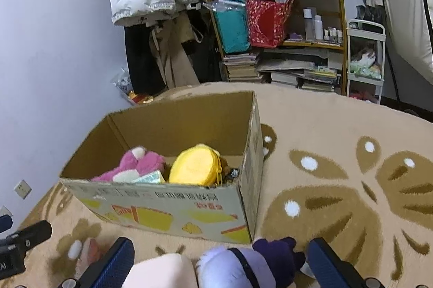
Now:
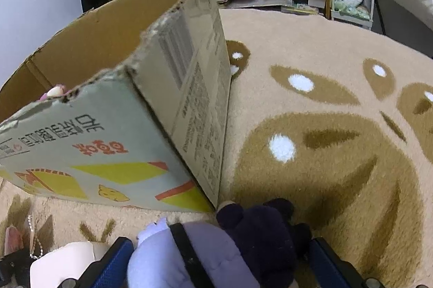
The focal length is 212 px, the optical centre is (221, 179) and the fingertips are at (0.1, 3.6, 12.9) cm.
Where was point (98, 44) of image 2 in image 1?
[173, 124]
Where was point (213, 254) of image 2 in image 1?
[256, 263]
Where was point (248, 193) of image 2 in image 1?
[270, 233]
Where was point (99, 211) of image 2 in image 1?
[171, 239]
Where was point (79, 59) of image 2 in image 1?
[156, 130]
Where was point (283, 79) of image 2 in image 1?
[297, 161]
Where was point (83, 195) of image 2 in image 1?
[165, 228]
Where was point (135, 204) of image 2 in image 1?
[203, 236]
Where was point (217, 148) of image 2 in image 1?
[255, 207]
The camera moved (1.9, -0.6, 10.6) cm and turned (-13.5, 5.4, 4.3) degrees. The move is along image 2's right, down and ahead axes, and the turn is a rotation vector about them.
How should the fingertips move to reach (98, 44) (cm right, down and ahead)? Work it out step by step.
Same point in image 1: (173, 124)
Lens distortion: too large to triangulate
Depth ≈ 15.4 cm
Right of the camera ≈ -12.4 cm
Down from the camera ≈ -13.5 cm
Offset = (right, down, depth) − fingertips = (-12.4, -13.5, 15.4) − (0.1, 3.6, 12.9) = (-12.5, -17.1, 2.5) cm
Would the fingertips close on that exact spot? no
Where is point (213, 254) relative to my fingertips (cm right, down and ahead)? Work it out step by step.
Same point in image 1: (256, 263)
Lens distortion: too large to triangulate
Depth ≈ 8.7 cm
Right of the camera = (x − centre x) × depth / focal length = (213 − 221) × 8.7 / 212 = -0.3 cm
Down from the camera = (y − centre y) × depth / focal length = (254 − 179) × 8.7 / 212 = 3.1 cm
Offset = (right, down, depth) − fingertips = (-0.3, 3.1, 8.7) − (0.1, 3.6, 12.9) = (-0.4, -0.5, -4.2) cm
Would the fingertips close on that exact spot? maybe
